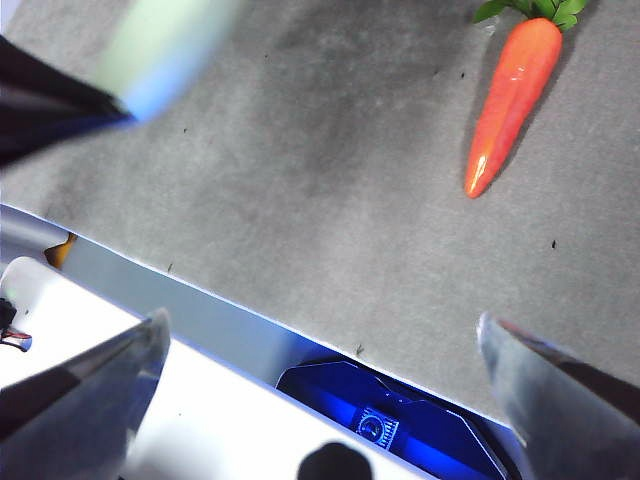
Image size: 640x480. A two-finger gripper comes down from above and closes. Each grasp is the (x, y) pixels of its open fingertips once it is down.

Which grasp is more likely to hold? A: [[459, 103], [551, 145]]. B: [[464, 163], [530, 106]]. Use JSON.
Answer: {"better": "A", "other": "too_narrow"}

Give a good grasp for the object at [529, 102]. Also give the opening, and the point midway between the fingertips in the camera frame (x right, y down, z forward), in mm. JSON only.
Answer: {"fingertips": [[472, 110], [540, 127]], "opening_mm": 53, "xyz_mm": [138, -93, 352]}

